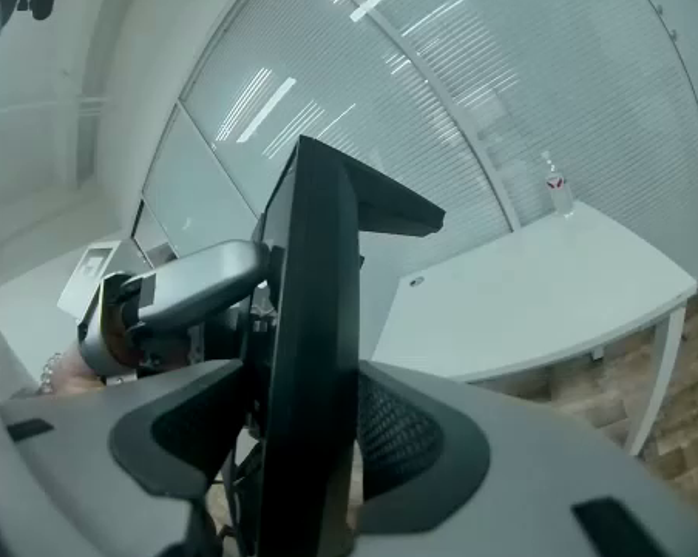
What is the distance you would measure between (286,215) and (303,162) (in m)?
0.030

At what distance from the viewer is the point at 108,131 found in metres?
1.321

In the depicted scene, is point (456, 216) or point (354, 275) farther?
point (456, 216)

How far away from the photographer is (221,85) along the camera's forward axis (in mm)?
903

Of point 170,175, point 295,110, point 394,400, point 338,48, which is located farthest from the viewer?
point 170,175

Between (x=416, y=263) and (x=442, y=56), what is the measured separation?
2.871 feet

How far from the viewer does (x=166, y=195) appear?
4.812 feet

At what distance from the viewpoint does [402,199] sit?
0.138 m

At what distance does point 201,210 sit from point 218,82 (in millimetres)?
876

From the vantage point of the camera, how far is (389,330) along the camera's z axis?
2.772 ft

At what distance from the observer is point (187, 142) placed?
1152mm

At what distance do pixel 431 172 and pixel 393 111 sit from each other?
29.0 cm

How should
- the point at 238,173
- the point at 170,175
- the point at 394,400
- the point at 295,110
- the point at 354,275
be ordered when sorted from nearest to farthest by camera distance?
the point at 394,400 → the point at 354,275 → the point at 295,110 → the point at 238,173 → the point at 170,175

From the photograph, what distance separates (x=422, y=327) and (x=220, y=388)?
2.452 feet

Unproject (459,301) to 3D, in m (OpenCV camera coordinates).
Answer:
(0.363, 0.079, 0.760)

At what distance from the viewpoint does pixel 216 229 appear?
4.707ft

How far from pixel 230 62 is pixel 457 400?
5.026 feet

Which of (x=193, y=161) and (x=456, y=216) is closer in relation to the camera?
(x=456, y=216)

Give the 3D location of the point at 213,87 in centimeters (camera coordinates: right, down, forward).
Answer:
(-72.8, -108.6, 91.6)

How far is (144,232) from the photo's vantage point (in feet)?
6.569

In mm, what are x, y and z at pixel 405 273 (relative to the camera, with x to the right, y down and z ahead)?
(276, -21, 1154)

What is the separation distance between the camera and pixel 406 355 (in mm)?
696

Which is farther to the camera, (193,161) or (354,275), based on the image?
(193,161)
